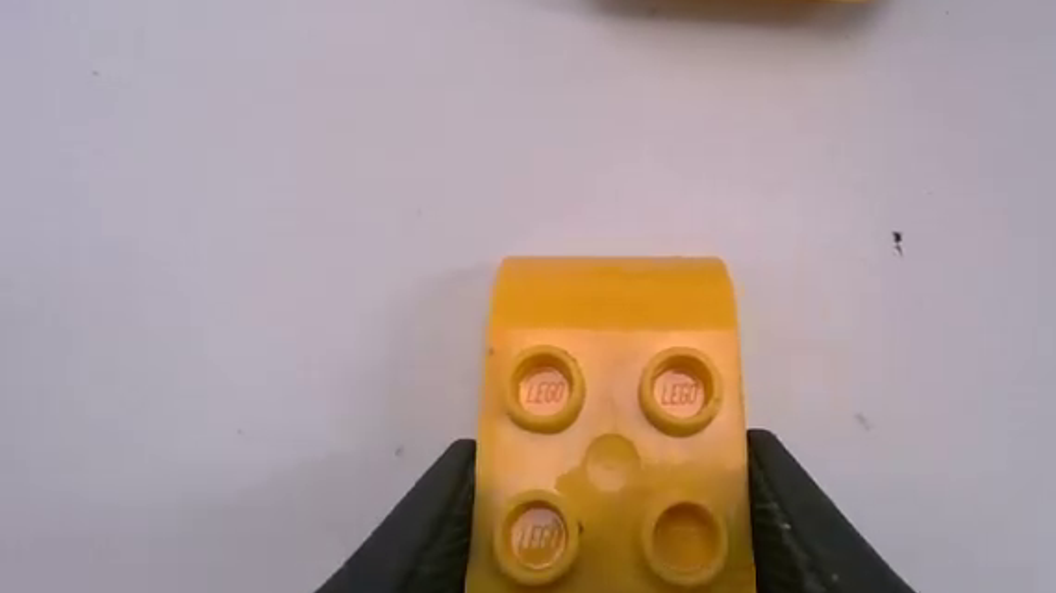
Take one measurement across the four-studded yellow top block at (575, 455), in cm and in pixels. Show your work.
Actual size ≈ 3.1 cm
Edges: (478, 455), (745, 455)
Size in the image = 745 - 478 = 267 px
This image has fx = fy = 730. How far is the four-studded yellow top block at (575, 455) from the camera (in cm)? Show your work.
Distance from the camera = focal length × actual size / size in the image = 730 × 3.1 / 267 = 8.5 cm
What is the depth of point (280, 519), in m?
0.100
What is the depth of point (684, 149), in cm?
12.4
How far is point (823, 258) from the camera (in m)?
0.115
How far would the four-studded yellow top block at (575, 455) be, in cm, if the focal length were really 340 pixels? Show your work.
Distance from the camera = focal length × actual size / size in the image = 340 × 3.1 / 267 = 3.9 cm
